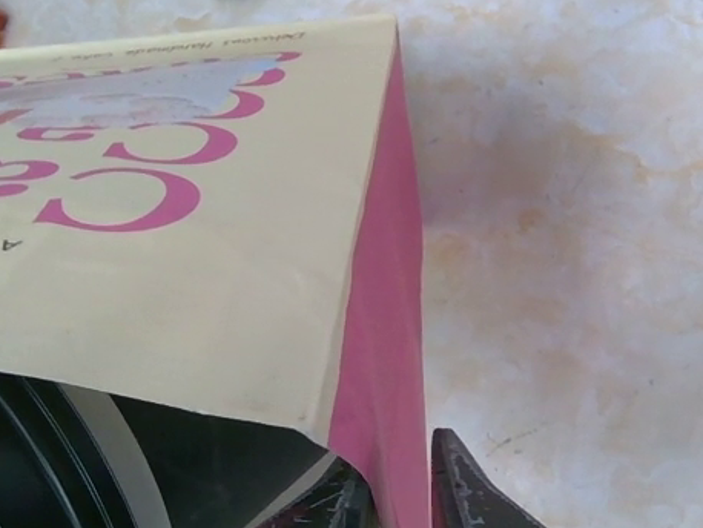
How far across, left or right, is the paper bag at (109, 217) from the jaws? In millimeters, please. No need to be exact. Tell me briefly.
Answer:
Best guess: 62 millimetres to the left.
How deep is the paper bag relative to the fingertips, in the gripper's pointing direction? In millimeters, please. No need to be exact. Answer in a sentence.
Answer:
I'd say 30 millimetres.
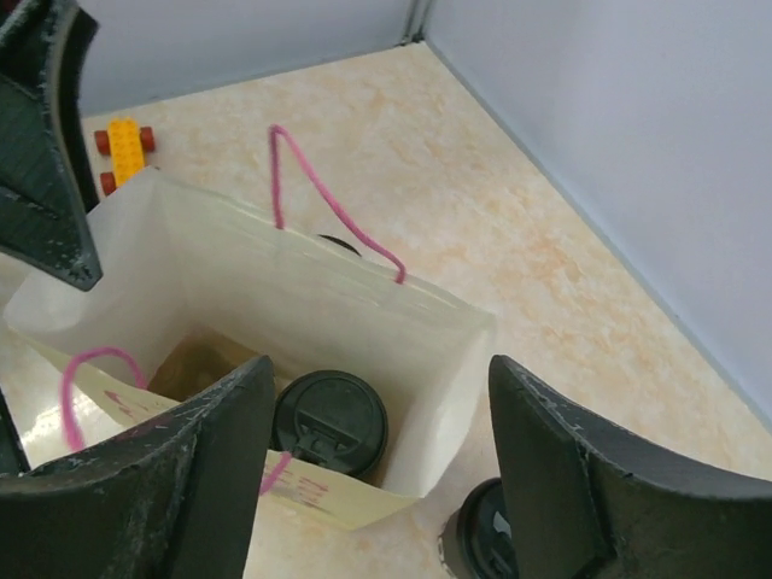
How far across, left or right, is the round black lid at (329, 428) from the jaws? In millimeters, please. No need to be exact. Tell me briefly.
Answer:
Best guess: 44 millimetres to the left.
How deep is the round black lid at (329, 428) relative to the fingertips, in the gripper's pointing direction? In millimeters, please. No need to be exact. Answer in a sentence.
Answer:
I'd say 91 millimetres.
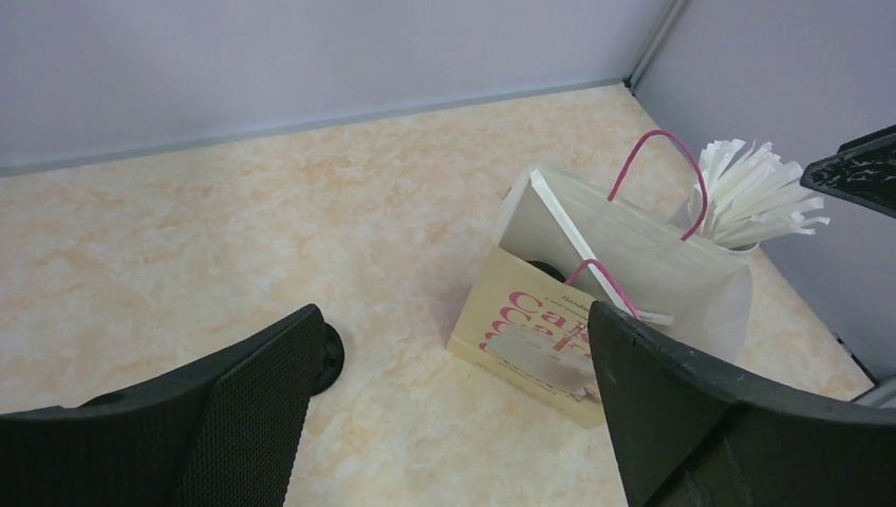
How far across, left or right, is the pink handle at (595, 263) from the jaws? In millimeters, please. No need to be exact. Tell me briefly.
Answer:
Best guess: 131 millimetres to the right.
How deep is the pink handle at (595, 263) relative to the fingertips, in the gripper's pointing direction? In millimeters, please. No need to be exact. Answer in a sentence.
Answer:
I'd say 189 millimetres.
